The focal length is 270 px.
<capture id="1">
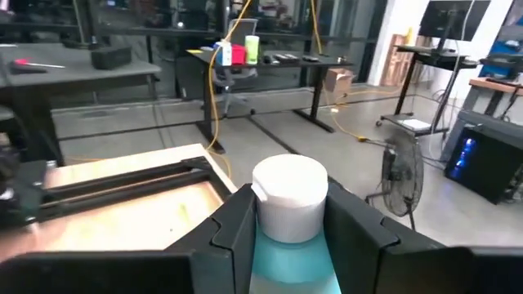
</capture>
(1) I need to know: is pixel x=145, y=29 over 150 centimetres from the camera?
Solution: yes
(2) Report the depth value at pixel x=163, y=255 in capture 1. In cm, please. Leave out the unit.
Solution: 3.5
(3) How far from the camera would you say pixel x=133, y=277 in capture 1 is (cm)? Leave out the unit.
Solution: 3.5
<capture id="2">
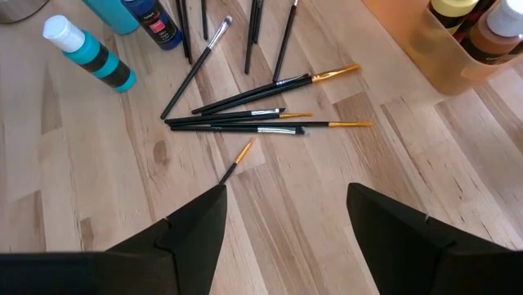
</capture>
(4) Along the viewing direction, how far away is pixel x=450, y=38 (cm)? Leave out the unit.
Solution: 21.7
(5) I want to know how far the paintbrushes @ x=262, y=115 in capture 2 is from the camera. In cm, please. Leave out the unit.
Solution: 29.2
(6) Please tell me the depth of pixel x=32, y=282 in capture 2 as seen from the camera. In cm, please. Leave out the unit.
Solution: 3.5
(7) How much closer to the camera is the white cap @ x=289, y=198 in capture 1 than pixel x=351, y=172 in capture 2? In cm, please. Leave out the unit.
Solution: 17.7
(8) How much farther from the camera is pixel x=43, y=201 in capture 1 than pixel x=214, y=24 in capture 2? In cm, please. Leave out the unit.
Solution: 12.9
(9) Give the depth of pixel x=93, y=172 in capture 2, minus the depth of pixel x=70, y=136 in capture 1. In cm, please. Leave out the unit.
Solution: -211.6
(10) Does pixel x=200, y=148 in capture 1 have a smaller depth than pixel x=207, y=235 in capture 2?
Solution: no
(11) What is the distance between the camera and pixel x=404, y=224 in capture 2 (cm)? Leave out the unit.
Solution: 7.0
